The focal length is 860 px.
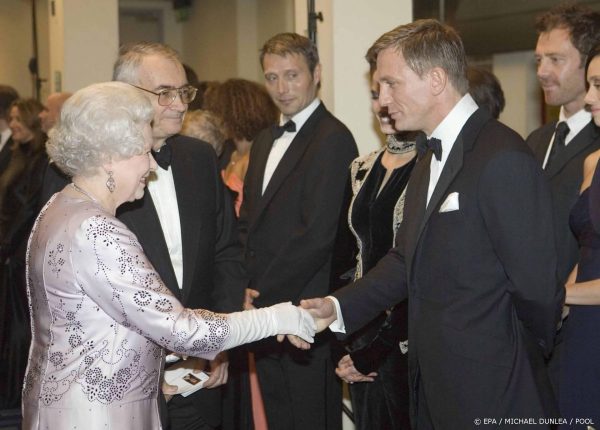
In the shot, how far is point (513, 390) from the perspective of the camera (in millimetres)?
2416

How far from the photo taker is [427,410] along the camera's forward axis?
2.59 metres

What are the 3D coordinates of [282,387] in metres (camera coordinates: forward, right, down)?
(3.75, -0.08, 0.75)

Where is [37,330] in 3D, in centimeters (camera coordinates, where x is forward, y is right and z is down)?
(237, -73, 32)

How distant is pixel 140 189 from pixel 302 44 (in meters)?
1.84

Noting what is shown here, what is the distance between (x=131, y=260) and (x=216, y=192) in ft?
3.78

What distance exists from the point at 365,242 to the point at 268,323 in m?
0.89

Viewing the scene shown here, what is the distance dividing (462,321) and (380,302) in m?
0.49

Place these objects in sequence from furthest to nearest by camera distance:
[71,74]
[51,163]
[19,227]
[71,74]
[19,227]
[51,163]

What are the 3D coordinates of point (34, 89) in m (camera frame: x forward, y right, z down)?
(12.05, -3.72, -1.76)

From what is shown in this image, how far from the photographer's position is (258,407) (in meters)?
4.03

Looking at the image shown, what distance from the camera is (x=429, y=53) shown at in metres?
2.63

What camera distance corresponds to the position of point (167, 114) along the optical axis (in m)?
3.07

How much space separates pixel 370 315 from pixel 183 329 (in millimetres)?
866

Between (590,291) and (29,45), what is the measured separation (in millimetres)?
10599

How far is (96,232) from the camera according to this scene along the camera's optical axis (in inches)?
87.5

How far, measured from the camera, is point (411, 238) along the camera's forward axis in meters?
2.61

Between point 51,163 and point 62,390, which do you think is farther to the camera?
point 51,163

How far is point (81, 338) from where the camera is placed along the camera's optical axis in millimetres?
2252

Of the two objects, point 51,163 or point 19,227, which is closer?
point 51,163

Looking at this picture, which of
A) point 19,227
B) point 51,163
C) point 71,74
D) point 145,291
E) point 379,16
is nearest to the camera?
point 145,291

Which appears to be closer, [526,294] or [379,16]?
[526,294]

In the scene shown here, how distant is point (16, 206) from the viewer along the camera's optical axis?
18.9ft
